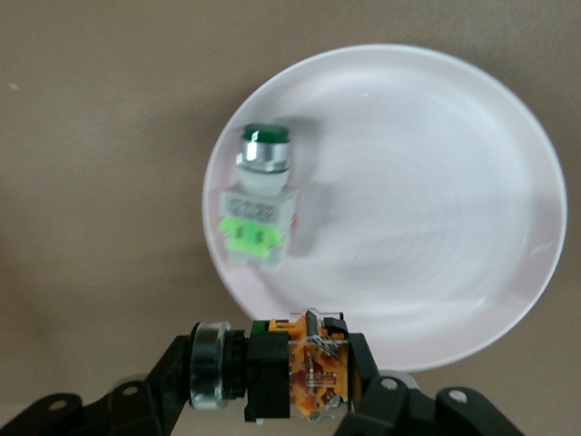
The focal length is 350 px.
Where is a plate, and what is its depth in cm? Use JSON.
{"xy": [428, 236], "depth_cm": 19.6}
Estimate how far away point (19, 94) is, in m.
0.233
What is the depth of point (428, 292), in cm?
20.8
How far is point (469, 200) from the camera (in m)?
0.182
